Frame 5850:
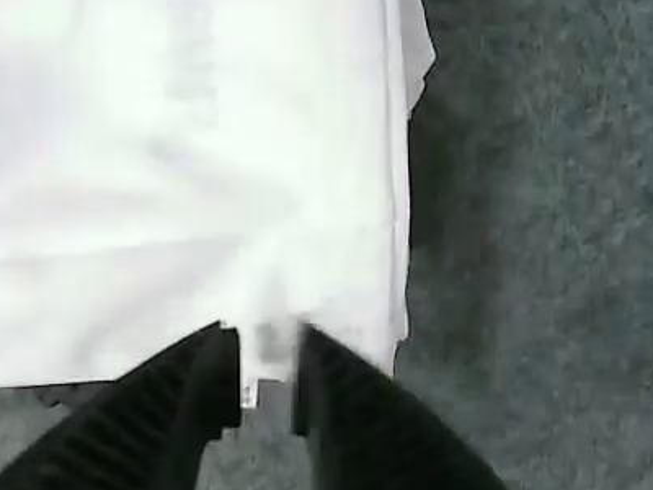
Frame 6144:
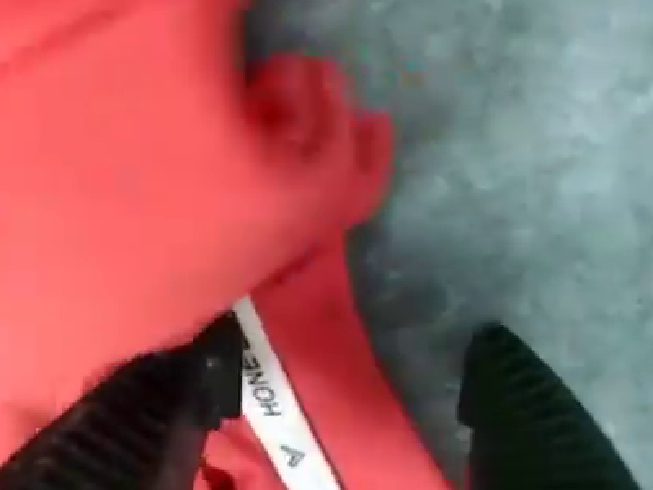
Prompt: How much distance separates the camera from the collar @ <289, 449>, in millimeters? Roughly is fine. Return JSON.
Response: {"estimate_mm": 129}

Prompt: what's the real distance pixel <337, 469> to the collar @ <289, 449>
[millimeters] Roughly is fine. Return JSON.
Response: {"estimate_mm": 10}

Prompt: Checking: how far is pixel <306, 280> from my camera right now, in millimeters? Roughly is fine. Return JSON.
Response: {"estimate_mm": 115}

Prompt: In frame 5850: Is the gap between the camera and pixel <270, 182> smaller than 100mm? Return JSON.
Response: {"estimate": false}

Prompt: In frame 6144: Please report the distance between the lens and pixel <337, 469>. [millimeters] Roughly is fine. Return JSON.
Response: {"estimate_mm": 133}

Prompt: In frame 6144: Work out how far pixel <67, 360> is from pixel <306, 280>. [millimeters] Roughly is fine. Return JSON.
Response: {"estimate_mm": 39}

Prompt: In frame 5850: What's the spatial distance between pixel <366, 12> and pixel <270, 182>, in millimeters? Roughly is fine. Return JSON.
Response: {"estimate_mm": 58}

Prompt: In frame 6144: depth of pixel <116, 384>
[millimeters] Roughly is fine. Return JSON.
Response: {"estimate_mm": 107}

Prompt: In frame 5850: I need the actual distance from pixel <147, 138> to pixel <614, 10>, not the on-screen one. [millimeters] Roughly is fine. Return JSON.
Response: {"estimate_mm": 177}

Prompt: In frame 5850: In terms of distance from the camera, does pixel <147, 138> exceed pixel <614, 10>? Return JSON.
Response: {"estimate": false}

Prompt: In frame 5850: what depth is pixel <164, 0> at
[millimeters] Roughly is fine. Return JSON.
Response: {"estimate_mm": 233}

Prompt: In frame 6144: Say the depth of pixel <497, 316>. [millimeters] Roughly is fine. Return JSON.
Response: {"estimate_mm": 122}

